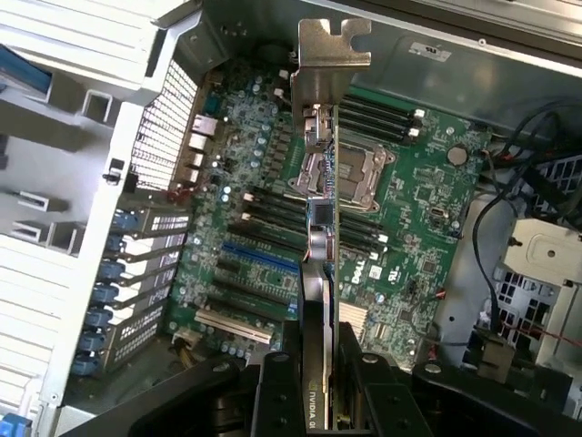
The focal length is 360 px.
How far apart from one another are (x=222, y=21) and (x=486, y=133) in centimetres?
28.8

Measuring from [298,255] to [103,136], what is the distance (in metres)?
0.270

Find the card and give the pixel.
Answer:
(323, 237)

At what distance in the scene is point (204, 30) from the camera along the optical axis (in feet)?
0.910

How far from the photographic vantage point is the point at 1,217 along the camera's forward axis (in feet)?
1.403

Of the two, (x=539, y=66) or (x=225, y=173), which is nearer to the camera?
(x=539, y=66)

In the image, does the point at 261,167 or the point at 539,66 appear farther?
the point at 261,167

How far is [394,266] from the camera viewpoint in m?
0.389

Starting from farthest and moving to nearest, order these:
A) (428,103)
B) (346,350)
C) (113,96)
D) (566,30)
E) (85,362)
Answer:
(113,96)
(428,103)
(85,362)
(566,30)
(346,350)

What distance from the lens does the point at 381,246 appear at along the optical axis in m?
0.375

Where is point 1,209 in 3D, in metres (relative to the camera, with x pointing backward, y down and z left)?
(-0.427, -0.015, 0.349)

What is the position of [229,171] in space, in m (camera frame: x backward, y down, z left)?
(-0.394, -0.056, 0.068)

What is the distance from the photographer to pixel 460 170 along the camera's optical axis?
38.2 centimetres

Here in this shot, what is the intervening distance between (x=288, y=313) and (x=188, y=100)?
0.788 ft

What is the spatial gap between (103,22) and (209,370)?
18.55 inches

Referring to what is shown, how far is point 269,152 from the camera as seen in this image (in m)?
0.392

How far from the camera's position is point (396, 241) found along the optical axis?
0.388 meters

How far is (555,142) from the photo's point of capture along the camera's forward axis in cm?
34.9
